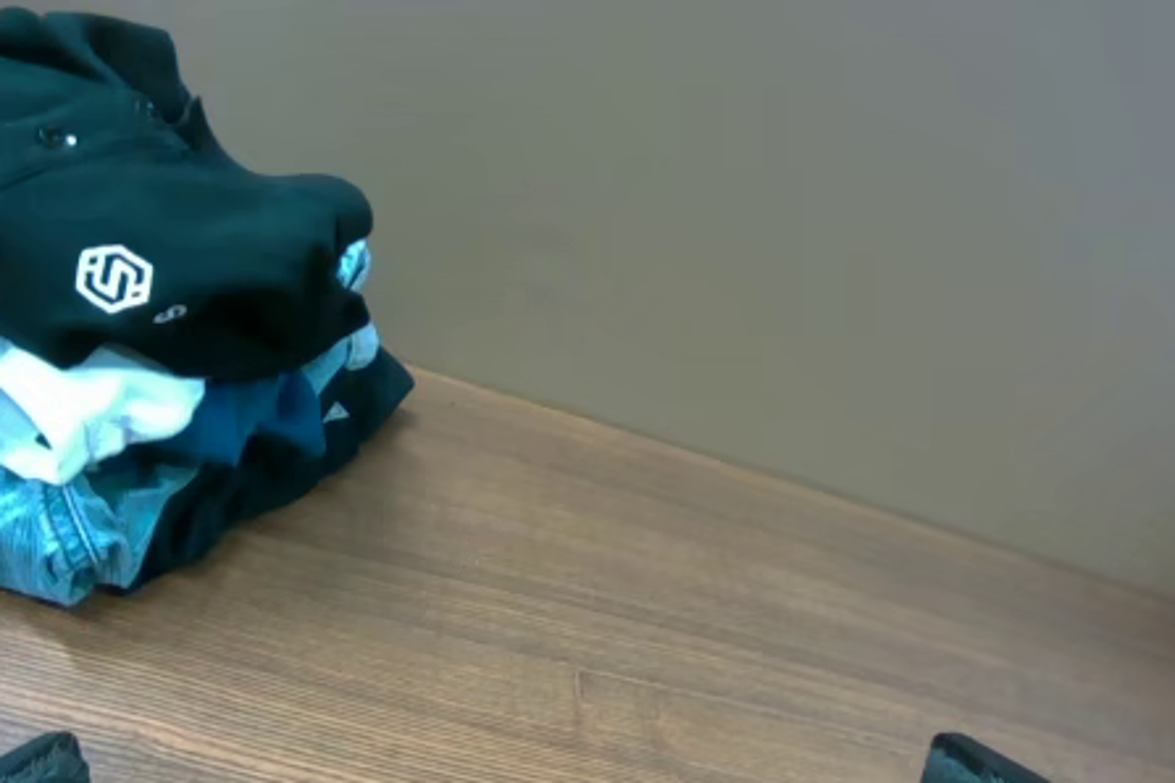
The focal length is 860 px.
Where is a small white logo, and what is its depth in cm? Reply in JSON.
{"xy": [116, 274], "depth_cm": 27.0}
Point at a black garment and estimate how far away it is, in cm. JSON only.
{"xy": [11, 153], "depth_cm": 27.7}
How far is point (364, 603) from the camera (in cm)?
38.6
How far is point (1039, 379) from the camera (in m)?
0.613
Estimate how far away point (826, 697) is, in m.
0.436
